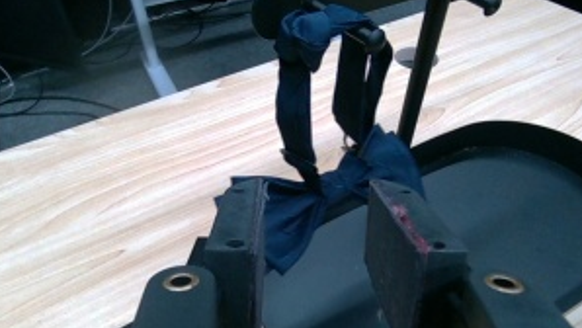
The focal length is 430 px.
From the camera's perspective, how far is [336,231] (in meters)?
0.322

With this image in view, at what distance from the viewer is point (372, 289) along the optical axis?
11.29 inches

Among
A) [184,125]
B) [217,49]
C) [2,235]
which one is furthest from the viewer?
[217,49]

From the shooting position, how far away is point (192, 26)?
1.917 m

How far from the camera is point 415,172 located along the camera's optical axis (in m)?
0.248

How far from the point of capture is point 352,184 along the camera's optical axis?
0.224m

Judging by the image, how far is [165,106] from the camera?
0.443 m

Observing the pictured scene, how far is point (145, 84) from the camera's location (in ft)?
5.226

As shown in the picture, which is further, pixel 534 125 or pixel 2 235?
pixel 534 125

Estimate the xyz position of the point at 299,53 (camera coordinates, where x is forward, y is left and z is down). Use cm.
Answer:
(16.0, -0.3, -4.1)

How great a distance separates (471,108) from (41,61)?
1518mm

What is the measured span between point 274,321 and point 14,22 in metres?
1.565

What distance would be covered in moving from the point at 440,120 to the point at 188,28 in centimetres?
169.8

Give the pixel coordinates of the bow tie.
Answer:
(331, 196)

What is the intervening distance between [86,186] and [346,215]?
0.224 metres

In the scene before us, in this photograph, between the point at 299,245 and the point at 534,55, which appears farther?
the point at 534,55

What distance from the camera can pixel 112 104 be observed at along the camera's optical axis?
1510 millimetres

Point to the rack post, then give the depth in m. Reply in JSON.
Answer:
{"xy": [426, 65], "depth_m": 0.258}

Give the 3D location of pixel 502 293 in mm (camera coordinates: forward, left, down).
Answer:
(66, -33, 20)
